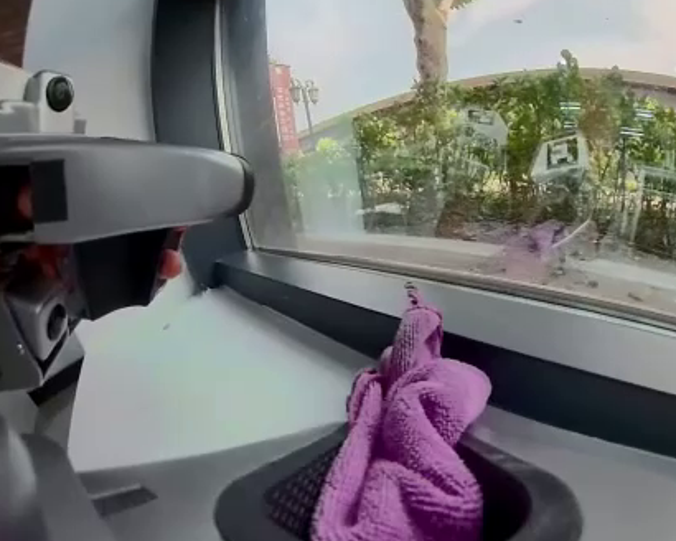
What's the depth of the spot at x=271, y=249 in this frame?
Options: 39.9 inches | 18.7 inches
18.7 inches
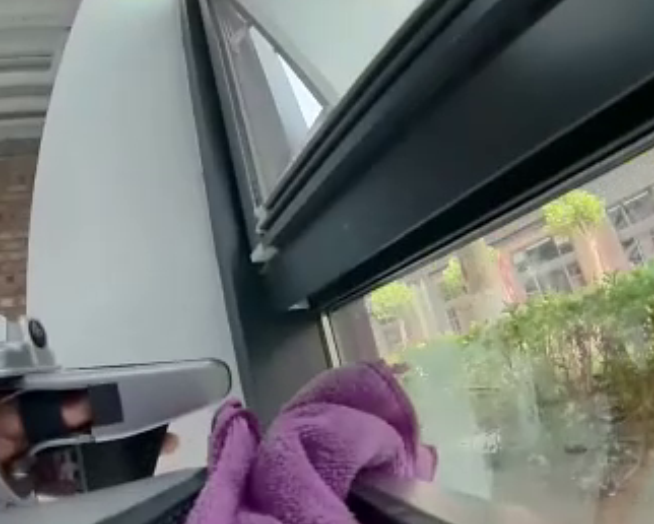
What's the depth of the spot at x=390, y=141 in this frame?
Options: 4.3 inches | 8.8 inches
8.8 inches
